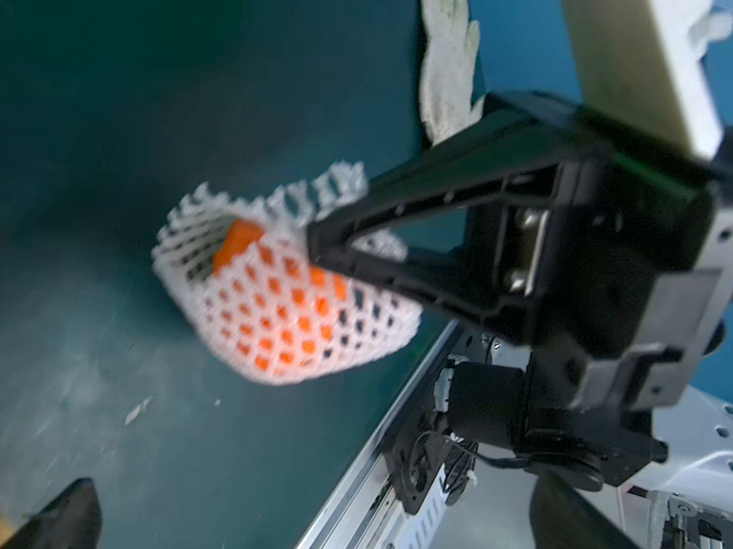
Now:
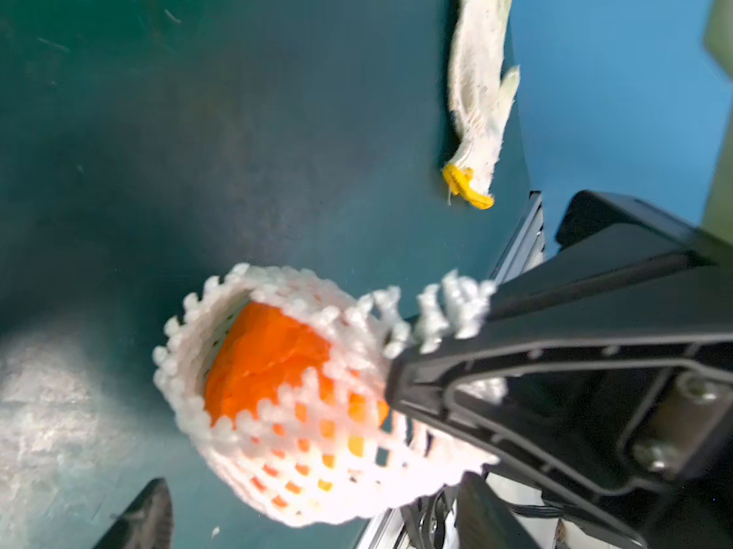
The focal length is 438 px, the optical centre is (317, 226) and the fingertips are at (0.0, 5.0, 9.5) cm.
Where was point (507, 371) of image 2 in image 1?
[385, 226]
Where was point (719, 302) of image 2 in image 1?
[526, 145]
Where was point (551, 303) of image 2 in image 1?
[414, 173]
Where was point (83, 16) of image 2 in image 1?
[140, 17]
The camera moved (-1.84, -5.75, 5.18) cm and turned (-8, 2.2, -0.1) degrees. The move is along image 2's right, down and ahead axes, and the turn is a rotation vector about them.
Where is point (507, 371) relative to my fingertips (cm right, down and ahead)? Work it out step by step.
Match in image 1: (385, 226)
Lens distortion: small
With the camera's turn undone = (385, 226) rotated by (8, -2.2, 0.1) degrees = (368, 165)
Shift in y = 165 - 371 = -206 px
Pixels from centre = 165 - 226 = -61 px
Depth = (focal length × move down - pixels from centre × move ahead) / shift = (438 × (-5.75) - (-61) × 5.18) / (-206) = (-2518.5 - (-315.98)) / (-206) = -2202.52 / (-206) = 10.7 cm
Right of the camera ≈ 4.7 cm
Down from the camera ≈ 3.3 cm
From the fingertips = (right, down, depth) - fingertips = (4.7, 3.3, 10.7) - (0.0, 5.0, 9.5) = (4.7, -1.7, 1.2) cm
Would closing now pinch that exact spot? no
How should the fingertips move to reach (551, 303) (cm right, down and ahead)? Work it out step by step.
Match in image 1: (414, 173)
Lens distortion: small
With the camera's turn undone = (414, 173) rotated by (8, -2.2, 0.1) degrees = (399, 110)
Shift in y = 110 - 303 = -193 px
Pixels from centre = 110 - 226 = -116 px
Depth = (focal length × move down - pixels from centre × move ahead) / shift = (438 × (-5.75) - (-116) × 5.18) / (-193) = (-2518.5 - (-600.88)) / (-193) = -1917.62 / (-193) = 9.9 cm
Right of the camera = (x - centre x) × depth / focal length = (551 - 317) × 9.9 / 438 = 5.3 cm
Down from the camera = (y - centre y) × depth / focal length = (303 - 226) × 9.9 / 438 = 1.7 cm
From the fingertips = (right, down, depth) - fingertips = (5.3, 1.7, 9.9) - (0.0, 5.0, 9.5) = (5.3, -3.3, 0.4) cm
Would closing now pinch that exact spot? no
